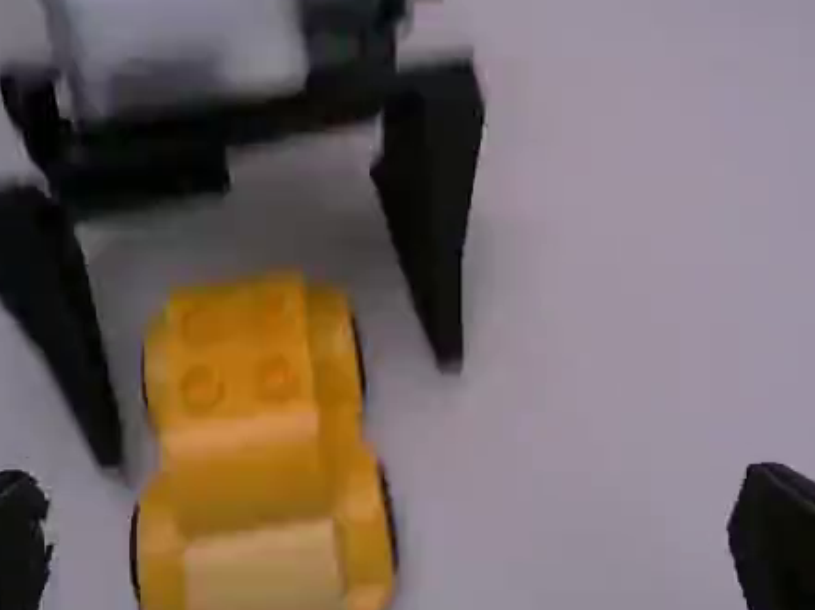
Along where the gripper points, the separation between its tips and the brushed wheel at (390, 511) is 6.5cm.
